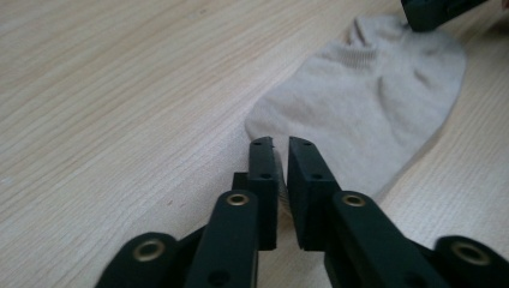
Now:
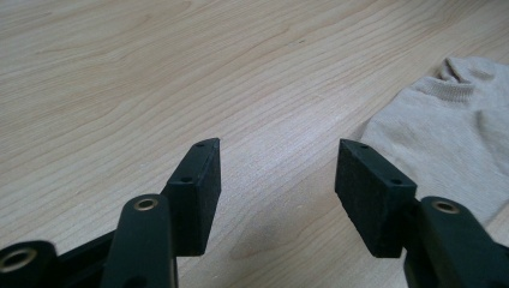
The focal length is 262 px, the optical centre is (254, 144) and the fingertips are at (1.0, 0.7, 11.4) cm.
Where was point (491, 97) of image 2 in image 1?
[396, 60]
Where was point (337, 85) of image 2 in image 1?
[238, 61]
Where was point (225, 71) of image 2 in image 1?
[111, 55]
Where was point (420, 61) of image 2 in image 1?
[332, 24]
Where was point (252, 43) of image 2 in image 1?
[145, 18]
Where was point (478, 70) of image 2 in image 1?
[386, 30]
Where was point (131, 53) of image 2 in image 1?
out of view
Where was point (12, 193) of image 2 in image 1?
out of view
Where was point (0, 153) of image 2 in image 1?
out of view
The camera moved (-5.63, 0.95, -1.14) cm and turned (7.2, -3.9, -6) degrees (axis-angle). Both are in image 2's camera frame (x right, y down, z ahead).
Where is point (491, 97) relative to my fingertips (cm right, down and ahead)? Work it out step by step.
Match in image 1: (396, 60)
Lens distortion: small
Without the rotation = (396, 60) rotated by (-7.2, 3.9, 6) degrees = (422, 109)
Shift in x = 422 - 491 = -69 px
Pixels from centre = 422 - 254 = 168 px
Depth = (focal length * move right - pixels from centre * move ahead) / shift = (262 * (-5.63) - 168 * (-1.14)) / (-69) = (-1475.06 - (-191.52)) / (-69) = -1283.54 / (-69) = 18.6 cm
Right of the camera ≈ 17.0 cm
Down from the camera ≈ -3.4 cm
From the fingertips = (right, down, depth) - fingertips = (17.0, -3.4, 18.6) - (1.0, 0.7, 11.4) = (16.0, -4.1, 7.2) cm
Would the fingertips close on that exact spot? no
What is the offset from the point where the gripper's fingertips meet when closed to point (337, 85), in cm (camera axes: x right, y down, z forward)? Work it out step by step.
Match in image 1: (238, 61)
Lens distortion: small
Without the rotation = (238, 61) rotated by (-7.2, 3.9, 6) degrees = (263, 96)
Shift in x = 263 - 337 = -74 px
Pixels from centre = 263 - 254 = 9 px
Depth = (focal length * move right - pixels from centre * move ahead) / shift = (262 * (-5.63) - 9 * (-1.14)) / (-74) = (-1475.06 - (-10.26)) / (-74) = -1464.8 / (-74) = 19.8 cm
Right of the camera = (x - centre x) * depth / focal length = (337 - 254) * 19.8 / 262 = 6.3 cm
Down from the camera = (y - centre y) * depth / focal length = (85 - 144) * 19.8 / 262 = -4.5 cm
From the fingertips = (right, down, depth) - fingertips = (6.3, -4.5, 19.8) - (1.0, 0.7, 11.4) = (5.3, -5.2, 8.4) cm
Would the fingertips close on that exact spot? no
